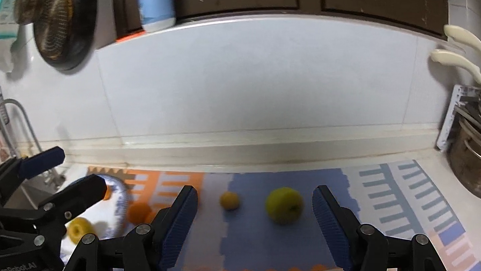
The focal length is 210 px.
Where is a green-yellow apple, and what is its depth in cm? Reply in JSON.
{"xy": [284, 205], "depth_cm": 23.5}
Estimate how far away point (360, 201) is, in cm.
27.0
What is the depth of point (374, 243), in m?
0.062
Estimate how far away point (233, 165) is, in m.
0.367
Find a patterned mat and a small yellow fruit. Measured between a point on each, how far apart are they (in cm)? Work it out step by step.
Patterned mat: pixel (402, 203), depth ≈ 24.9 cm
Small yellow fruit: pixel (229, 200), depth ≈ 27.3 cm
Gap across the image ≈ 26.8 cm
Depth gap = 27.3 − 24.9 = 2.4 cm
Straight-line distance = √(gap across the image² + depth gap²) = √(26.8² + 2.4²) = 26.9 cm
